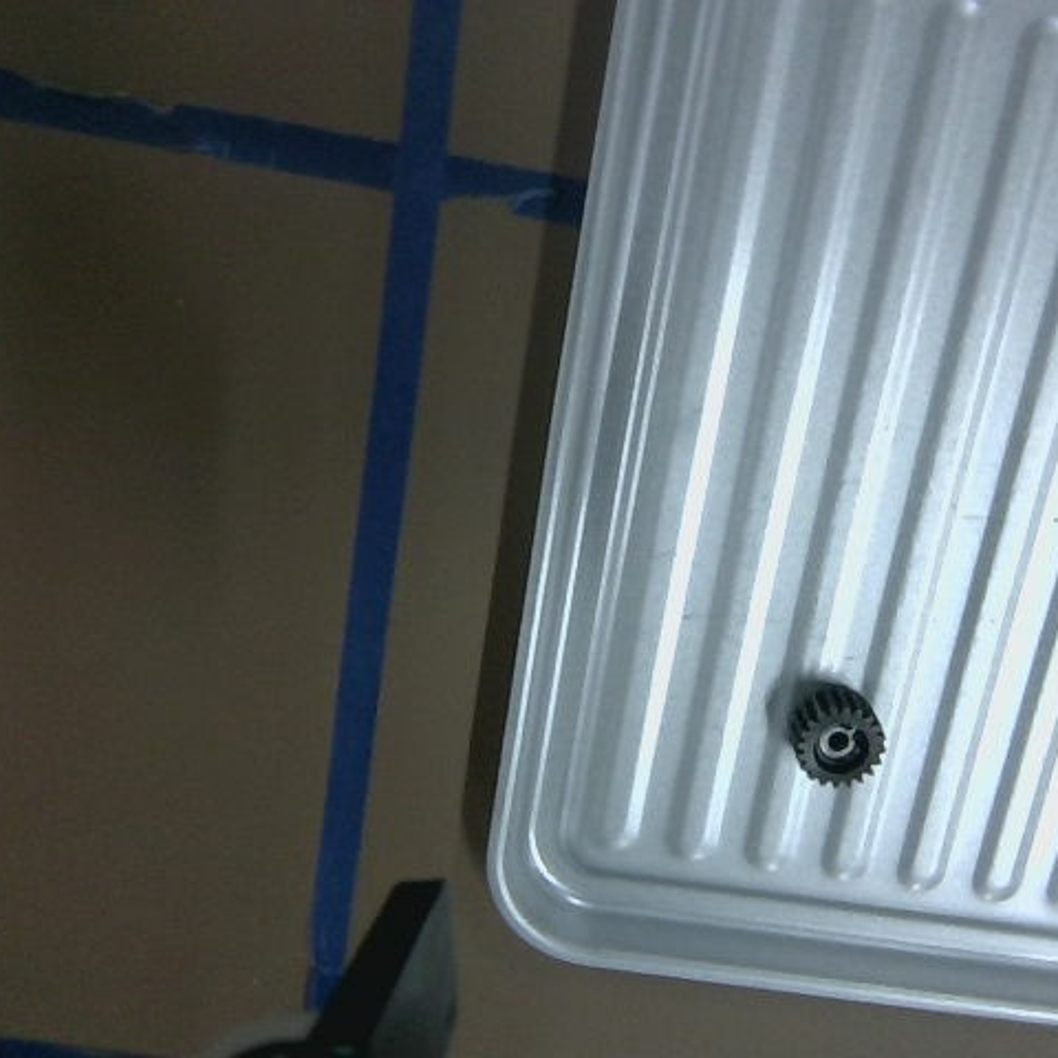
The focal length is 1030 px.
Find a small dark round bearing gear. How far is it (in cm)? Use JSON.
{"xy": [836, 732], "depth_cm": 24.7}
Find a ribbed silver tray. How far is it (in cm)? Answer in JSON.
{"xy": [973, 375], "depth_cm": 23.3}
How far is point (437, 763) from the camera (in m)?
0.254
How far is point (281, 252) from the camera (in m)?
0.223
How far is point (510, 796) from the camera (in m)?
0.243
